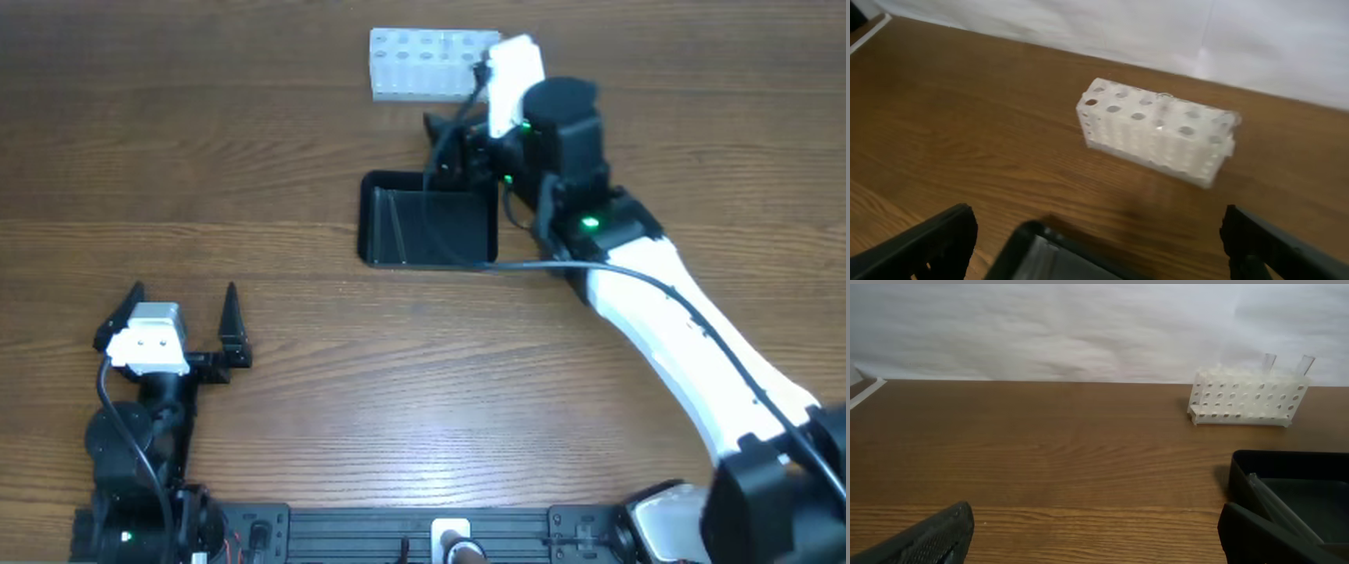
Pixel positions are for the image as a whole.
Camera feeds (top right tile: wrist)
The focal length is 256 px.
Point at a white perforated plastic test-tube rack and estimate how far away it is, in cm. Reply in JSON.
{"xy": [1157, 130], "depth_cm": 29.1}
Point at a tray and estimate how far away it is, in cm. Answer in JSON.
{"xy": [1045, 248], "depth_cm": 30.5}
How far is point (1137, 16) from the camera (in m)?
0.40
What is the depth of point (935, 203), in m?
0.37
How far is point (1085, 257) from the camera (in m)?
0.30
